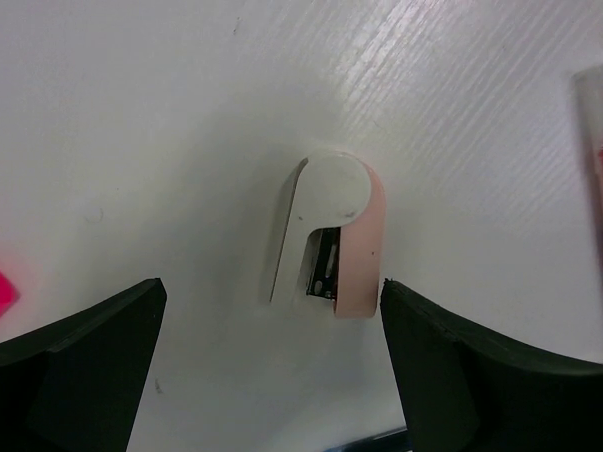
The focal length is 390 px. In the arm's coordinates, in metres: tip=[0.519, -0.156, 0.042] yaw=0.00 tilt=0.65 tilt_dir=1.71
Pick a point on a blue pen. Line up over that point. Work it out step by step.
Blue pen: at (388, 444)
Where the gripper would land: (272, 281)
Gap right in the image ≈ 0.053 m
Gap up in the image ≈ -0.089 m
Image right, in the arm's axes = (cos(yaw), sin(yaw)) = (cos(0.00), sin(0.00)) = (1.000, 0.000)
Image up, in the arm's axes = (-sin(yaw), cos(yaw)) = (0.000, 1.000)
Move = gap right × image right + gap up × image up = 0.053 × (1.000, 0.000) + (-0.089) × (0.000, 1.000) = (0.053, -0.089) m
Goal = tip + move = (0.519, -0.156) + (0.053, -0.089) = (0.572, -0.245) m
Distance to move = √(0.053² + (-0.089)²) = 0.104 m
Lined up before the move (within 0.02 m)? 0.104 ≥ 0.02, so no
